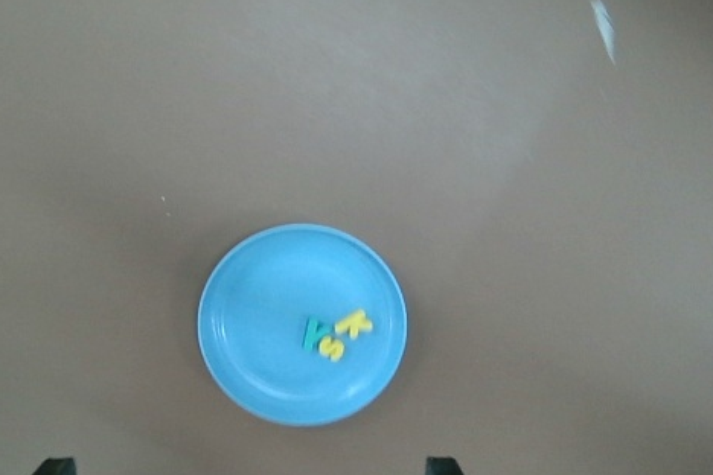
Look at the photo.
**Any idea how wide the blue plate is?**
Roughly 19.8 cm.

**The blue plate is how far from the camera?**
Its depth is about 58.0 cm.

